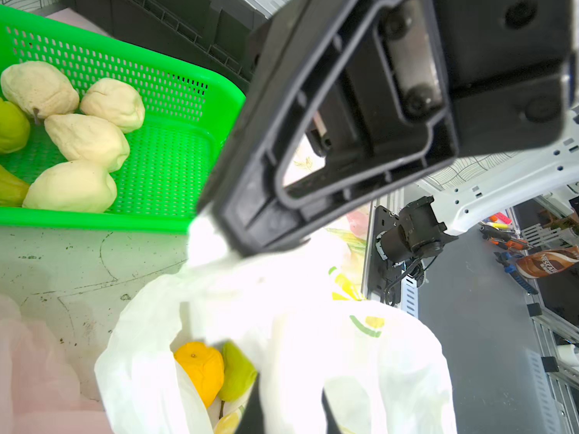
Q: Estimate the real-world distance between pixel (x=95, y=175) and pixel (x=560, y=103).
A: Around 0.370 m
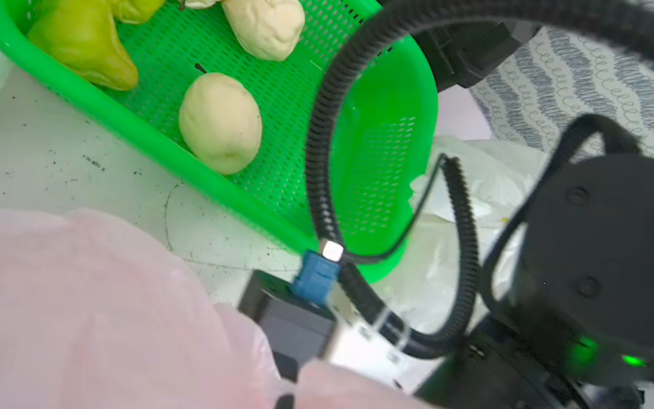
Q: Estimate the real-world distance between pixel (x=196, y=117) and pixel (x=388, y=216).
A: Around 0.190 m
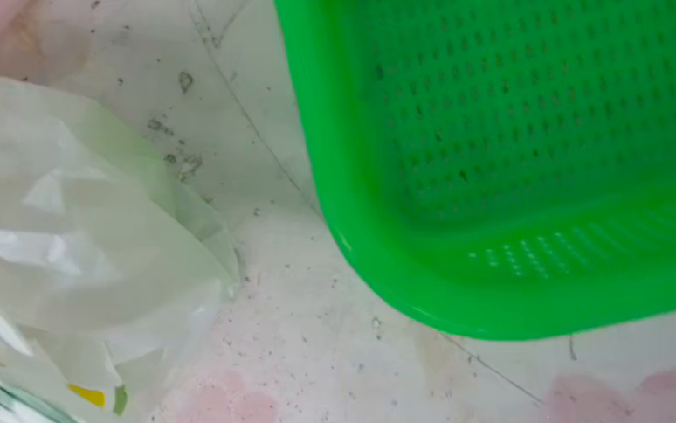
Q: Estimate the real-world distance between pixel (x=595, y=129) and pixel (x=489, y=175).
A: Around 0.049 m
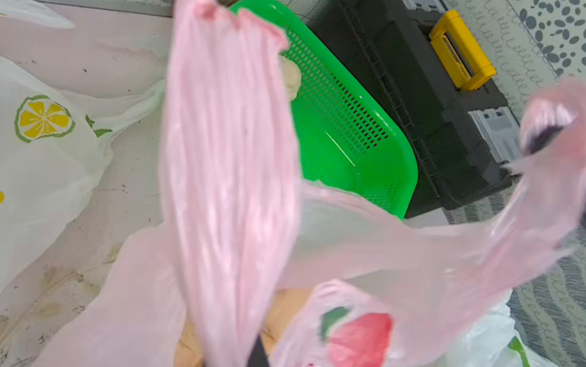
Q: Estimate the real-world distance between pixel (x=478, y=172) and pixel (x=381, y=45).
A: Around 0.245 m
